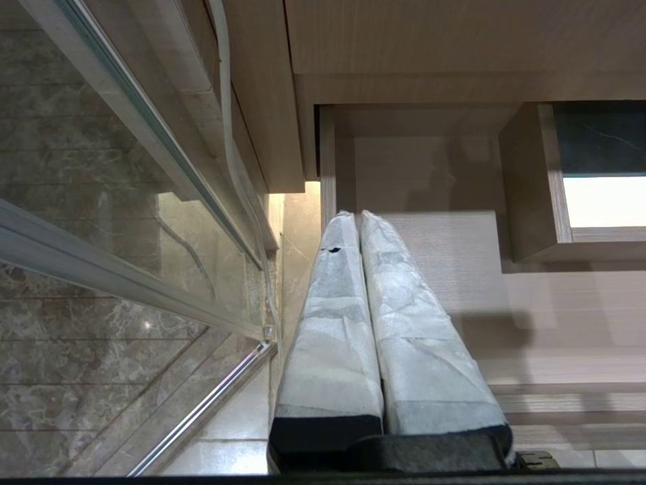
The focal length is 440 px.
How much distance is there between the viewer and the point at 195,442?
2.377ft

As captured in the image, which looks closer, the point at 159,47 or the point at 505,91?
the point at 159,47

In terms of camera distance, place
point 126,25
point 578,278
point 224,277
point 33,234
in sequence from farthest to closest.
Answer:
1. point 578,278
2. point 224,277
3. point 126,25
4. point 33,234

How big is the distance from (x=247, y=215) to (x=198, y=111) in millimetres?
234

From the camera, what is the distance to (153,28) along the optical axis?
0.271 metres

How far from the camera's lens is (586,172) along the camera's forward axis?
2.024ft

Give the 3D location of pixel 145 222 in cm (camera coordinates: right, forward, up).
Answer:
(-12.3, 30.0, 1.4)

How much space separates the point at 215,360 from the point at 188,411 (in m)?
0.090

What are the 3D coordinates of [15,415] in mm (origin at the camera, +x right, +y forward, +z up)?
(-510, 713, -286)

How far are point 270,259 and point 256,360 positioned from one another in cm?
17.5

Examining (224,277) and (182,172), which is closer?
(182,172)

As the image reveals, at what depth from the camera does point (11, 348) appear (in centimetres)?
73.8

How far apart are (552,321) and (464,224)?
0.165m

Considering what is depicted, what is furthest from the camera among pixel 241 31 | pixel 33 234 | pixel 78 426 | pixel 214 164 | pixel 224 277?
pixel 78 426

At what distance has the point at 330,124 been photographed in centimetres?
50.3

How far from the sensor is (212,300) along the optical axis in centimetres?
44.1

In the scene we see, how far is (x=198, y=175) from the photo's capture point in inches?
15.68

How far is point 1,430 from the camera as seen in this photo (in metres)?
0.708

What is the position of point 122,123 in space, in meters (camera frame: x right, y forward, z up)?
(-0.123, 0.266, 0.073)

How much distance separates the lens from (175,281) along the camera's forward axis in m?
0.344

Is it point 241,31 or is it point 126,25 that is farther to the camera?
point 241,31

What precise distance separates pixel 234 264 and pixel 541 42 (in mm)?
404

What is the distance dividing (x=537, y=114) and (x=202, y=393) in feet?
2.067
